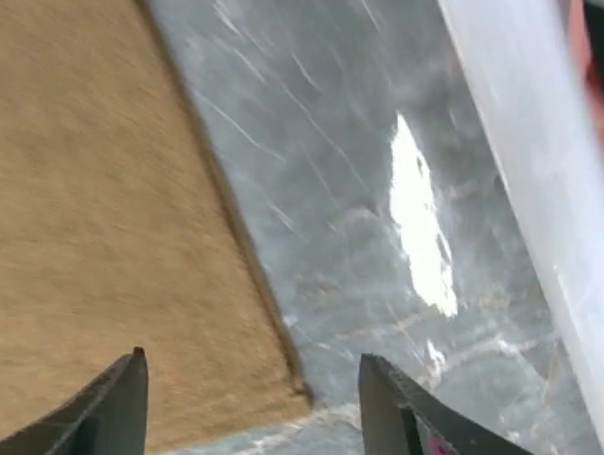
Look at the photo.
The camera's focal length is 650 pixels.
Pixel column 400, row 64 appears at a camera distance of 19.4 centimeters.
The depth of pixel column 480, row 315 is 21.8 centimeters.
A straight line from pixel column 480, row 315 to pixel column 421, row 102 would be 7.3 centimeters long.
